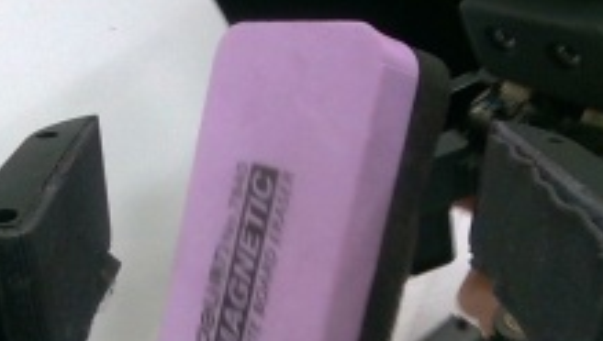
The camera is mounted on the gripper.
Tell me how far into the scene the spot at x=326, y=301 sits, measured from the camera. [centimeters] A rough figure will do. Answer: About 12 cm
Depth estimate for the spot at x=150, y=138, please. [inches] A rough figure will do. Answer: About 10 in
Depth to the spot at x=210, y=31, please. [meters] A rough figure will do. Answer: About 0.31 m
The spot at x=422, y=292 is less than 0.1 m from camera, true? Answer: No
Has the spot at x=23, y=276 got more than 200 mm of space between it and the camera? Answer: No
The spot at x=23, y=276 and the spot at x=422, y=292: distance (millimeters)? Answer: About 268 mm
